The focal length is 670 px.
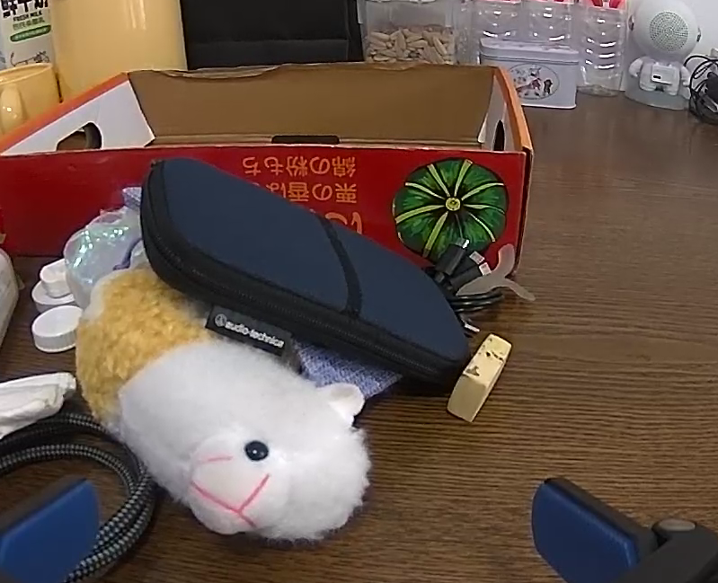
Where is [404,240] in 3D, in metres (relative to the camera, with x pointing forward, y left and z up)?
(0.348, -0.024, 0.027)

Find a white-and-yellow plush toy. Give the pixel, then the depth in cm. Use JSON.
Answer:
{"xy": [227, 402], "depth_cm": 19.1}

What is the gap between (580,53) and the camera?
706mm

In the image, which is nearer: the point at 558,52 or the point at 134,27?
the point at 134,27

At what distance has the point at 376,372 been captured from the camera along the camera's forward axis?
24.7cm

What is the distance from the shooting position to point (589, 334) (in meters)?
0.308

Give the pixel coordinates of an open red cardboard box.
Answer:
(261,179)

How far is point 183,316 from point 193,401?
0.033 metres

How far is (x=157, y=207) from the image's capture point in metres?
0.206

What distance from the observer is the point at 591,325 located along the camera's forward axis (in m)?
0.314

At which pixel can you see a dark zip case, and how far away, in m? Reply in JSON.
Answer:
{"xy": [306, 277], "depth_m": 0.224}

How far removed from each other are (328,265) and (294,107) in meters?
0.347

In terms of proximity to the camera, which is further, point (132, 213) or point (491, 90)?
point (491, 90)

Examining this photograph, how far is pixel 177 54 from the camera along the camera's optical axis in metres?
0.649

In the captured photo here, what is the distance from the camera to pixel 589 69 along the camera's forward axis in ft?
2.337

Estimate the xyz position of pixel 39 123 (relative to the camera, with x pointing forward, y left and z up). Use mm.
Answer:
(423, 223, 121)

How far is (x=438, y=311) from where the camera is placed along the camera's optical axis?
0.276 m

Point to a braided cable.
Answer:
(46,484)

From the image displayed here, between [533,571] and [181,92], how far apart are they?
490 mm

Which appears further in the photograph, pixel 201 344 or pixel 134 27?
pixel 134 27

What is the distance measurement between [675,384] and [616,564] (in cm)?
20.1
